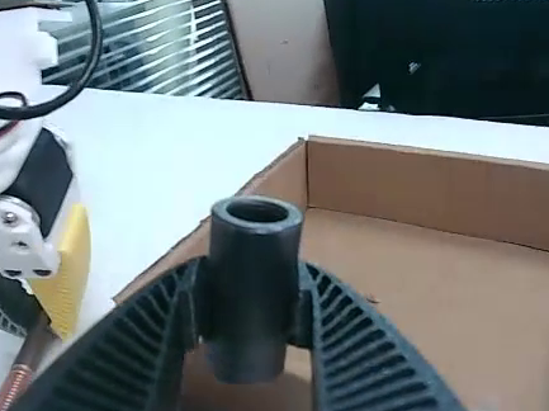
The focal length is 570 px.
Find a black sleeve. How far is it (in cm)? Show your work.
Pixel: (255, 287)
Edges: (243, 383), (255, 195)
Apparent size = √((255 - 243)² + (383 - 195)²) = 188 px
Real size ≈ 3.9 cm
Distance from the camera = focal length × real size / apparent size = 570 × 3.9 / 188 = 11.8 cm
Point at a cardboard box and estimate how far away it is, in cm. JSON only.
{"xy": [458, 269], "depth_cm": 26.5}
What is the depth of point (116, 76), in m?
0.969
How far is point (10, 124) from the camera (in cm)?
17.3
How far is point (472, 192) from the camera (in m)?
0.275
